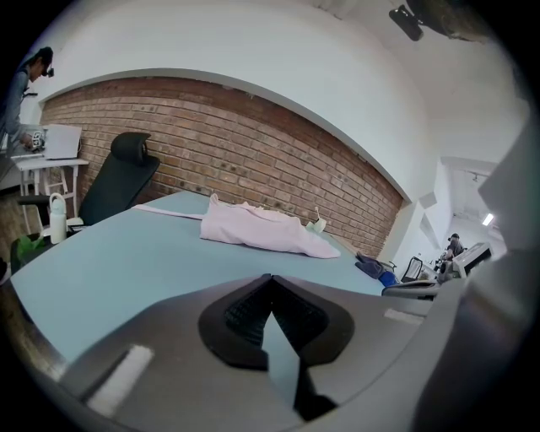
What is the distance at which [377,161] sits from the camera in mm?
743

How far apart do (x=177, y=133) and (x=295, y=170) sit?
2.502ft

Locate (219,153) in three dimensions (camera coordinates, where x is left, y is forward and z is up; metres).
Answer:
(0.286, 0.668, 0.351)

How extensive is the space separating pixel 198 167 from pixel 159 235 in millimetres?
561

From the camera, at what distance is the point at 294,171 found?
788 mm

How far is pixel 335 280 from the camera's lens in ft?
1.03

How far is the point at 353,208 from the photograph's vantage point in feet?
3.21

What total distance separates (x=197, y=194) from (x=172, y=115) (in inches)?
20.68

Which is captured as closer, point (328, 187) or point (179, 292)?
point (179, 292)

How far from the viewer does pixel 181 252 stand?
0.22 meters

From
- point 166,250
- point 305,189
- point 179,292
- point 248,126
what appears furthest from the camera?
point 305,189

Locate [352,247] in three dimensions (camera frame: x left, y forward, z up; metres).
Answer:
(-0.572, 0.771, -0.228)

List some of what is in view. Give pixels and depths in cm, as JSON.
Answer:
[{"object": "pink garment", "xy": [257, 232], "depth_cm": 37.5}]

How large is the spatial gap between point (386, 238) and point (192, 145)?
6.999 ft

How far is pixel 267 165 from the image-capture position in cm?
74.2

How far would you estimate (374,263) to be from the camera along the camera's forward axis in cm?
45.4

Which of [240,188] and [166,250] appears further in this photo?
[240,188]

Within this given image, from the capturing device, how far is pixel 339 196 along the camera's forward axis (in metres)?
0.91
